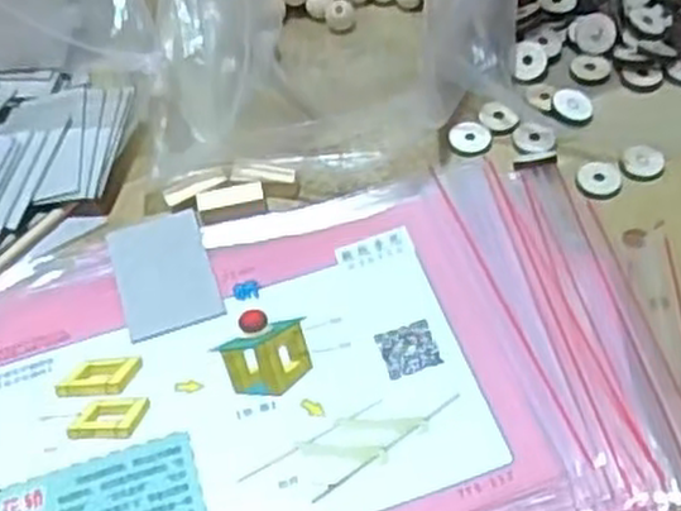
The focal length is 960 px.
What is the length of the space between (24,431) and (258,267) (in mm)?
113

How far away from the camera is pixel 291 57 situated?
49.4cm

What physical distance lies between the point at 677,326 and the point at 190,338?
0.19 metres

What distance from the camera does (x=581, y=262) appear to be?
0.39 metres

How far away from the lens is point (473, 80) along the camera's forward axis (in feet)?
1.48

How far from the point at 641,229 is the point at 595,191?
27 mm

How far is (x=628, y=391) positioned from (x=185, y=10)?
0.28m

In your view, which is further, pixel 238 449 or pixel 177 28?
pixel 177 28

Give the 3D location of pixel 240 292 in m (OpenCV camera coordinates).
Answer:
(-0.042, 0.016, 0.401)

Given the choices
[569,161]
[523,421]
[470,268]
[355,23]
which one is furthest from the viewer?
[355,23]

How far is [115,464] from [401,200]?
0.534ft

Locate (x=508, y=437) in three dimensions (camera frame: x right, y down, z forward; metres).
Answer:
(0.060, 0.065, 0.345)

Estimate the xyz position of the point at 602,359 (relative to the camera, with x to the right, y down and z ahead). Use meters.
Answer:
(0.097, 0.039, 0.358)

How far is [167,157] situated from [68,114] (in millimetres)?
51

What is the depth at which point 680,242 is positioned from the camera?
40.0 cm

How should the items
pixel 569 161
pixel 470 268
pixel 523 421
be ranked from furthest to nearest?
pixel 569 161 → pixel 470 268 → pixel 523 421

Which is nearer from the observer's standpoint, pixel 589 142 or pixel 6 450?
pixel 6 450

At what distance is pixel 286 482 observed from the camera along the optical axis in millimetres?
345

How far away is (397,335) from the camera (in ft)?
1.25

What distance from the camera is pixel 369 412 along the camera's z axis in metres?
0.36

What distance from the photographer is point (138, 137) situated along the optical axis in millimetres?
450

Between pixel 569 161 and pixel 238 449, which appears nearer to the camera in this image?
pixel 238 449

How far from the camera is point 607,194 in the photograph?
1.375ft
